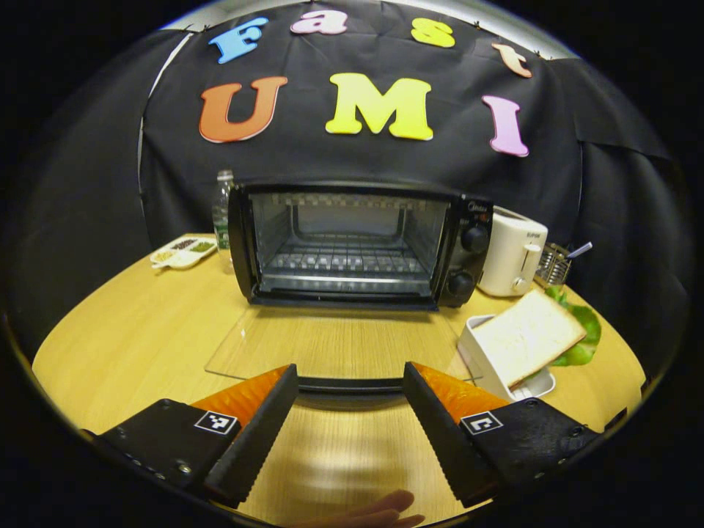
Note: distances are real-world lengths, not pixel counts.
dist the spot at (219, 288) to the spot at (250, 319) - 0.114 m.
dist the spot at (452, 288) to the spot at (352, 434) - 0.235 m.
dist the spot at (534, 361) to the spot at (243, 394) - 0.258 m.
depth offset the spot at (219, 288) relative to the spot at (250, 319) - 0.062 m.
